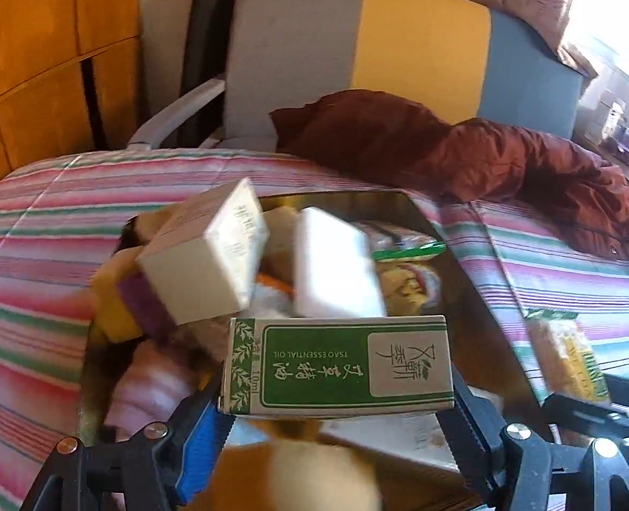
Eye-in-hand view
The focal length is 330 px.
1. So how far away from us is the cracker packet at pixel (564, 358) in this picture? Report lengths in millimeters.
147 mm
2. Seen from the camera, which is farther off, the white block at pixel (332, 272) or the cream carton at pixel (210, 261)?
The white block
3. Give the depth of the spot at (395, 444) relative to the camera. Report lengths in millimeters.
141 mm
4. Which is nearest the camera out of the gold tin box at pixel (399, 210) and the spot at (493, 32)?
The gold tin box at pixel (399, 210)
5. What's the straight distance from the gold tin box at pixel (399, 210) over to the spot at (86, 175)? Report lengths in millimeters.
486 mm
6. Estimate the camera's range to the spot at (409, 343). Report lengths in millimeters.
90 mm
